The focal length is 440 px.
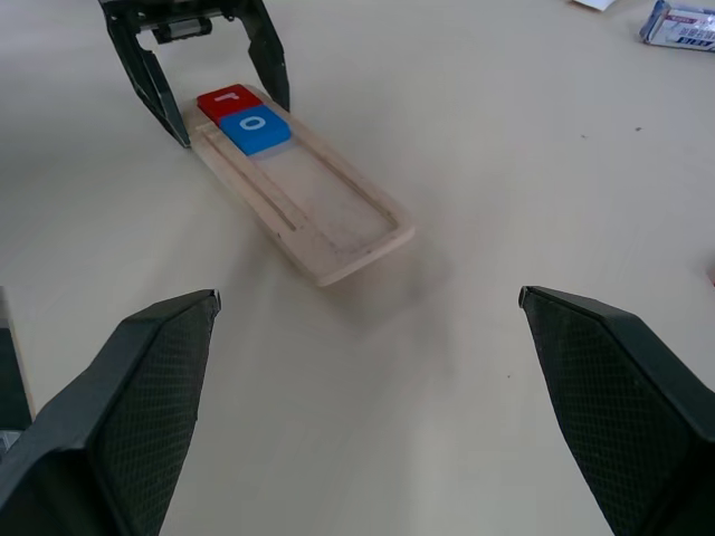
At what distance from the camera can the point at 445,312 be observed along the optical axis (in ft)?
0.674

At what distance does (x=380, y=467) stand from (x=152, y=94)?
22.3 centimetres

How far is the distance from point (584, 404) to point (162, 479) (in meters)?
0.073

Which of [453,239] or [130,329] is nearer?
[130,329]

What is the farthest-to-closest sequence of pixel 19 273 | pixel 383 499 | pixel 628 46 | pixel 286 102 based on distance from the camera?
pixel 628 46 → pixel 286 102 → pixel 19 273 → pixel 383 499

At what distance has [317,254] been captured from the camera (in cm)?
20.6

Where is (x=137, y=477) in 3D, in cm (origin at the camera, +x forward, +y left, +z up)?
(6.4, 3.1, -3.1)

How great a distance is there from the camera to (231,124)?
26.6 centimetres

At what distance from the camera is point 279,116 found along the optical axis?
0.274 meters

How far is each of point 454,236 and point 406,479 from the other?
0.125 meters

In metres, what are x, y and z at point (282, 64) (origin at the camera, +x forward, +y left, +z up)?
(0.286, 0.045, 0.133)

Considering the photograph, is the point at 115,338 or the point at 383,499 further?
the point at 383,499

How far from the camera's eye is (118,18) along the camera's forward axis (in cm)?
23.9

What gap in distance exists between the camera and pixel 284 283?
0.705 ft

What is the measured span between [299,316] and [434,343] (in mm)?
61

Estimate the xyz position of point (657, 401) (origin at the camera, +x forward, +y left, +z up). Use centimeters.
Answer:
(6.1, -4.3, -1.9)

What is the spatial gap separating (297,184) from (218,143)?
0.200 feet

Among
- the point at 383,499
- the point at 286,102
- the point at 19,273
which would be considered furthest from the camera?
the point at 286,102

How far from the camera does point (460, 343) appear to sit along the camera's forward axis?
0.642 feet

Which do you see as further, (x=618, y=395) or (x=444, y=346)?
(x=444, y=346)

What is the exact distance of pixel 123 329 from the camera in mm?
73

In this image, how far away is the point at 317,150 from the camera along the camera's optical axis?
0.257 meters

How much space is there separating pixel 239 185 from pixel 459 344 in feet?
0.461
